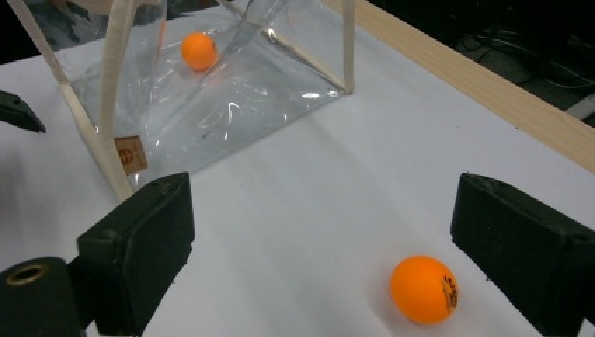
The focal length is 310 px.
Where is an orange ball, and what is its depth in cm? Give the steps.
Pixel: (199, 47)
Opposite edges: (186, 63), (211, 38)
Apparent size = √((211 - 186)² + (63 - 38)²) = 35 px
Actual size ≈ 4.0 cm
Depth = focal length × actual size / apparent size = 310 × 4.0 / 35 = 35.4 cm
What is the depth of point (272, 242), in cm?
23.0
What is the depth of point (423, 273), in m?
0.18
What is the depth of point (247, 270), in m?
0.22
